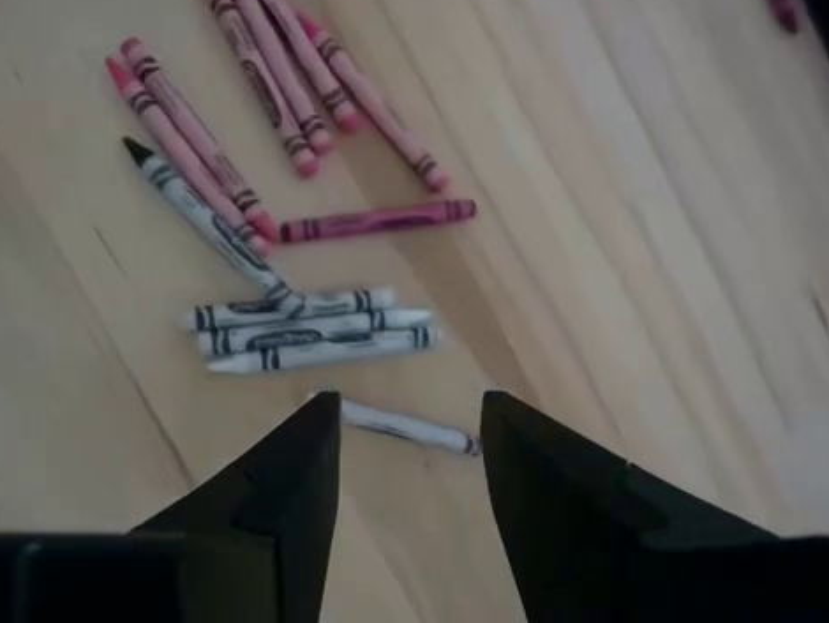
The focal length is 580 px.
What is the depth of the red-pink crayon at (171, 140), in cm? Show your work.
True size ≈ 9.1 cm
Edges: (106, 58), (259, 252)
Size in the image = √((259 − 106)² + (252 − 58)²) = 247 px
Depth = focal length × true size / size in the image = 580 × 9.1 / 247 = 21.4 cm
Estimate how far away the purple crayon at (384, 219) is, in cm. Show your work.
True size ≈ 8.2 cm
Edges: (280, 234), (474, 208)
Size in the image = √((474 − 280)² + (234 − 208)²) = 196 px
Depth = focal length × true size / size in the image = 580 × 8.2 / 196 = 24.3 cm
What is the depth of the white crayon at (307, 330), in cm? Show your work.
True size ≈ 9.2 cm
Edges: (200, 345), (431, 313)
Size in the image = √((431 − 200)² + (345 − 313)²) = 233 px
Depth = focal length × true size / size in the image = 580 × 9.2 / 233 = 22.9 cm
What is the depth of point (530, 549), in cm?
8.2
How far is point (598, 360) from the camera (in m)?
0.259
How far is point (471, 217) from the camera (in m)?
0.243
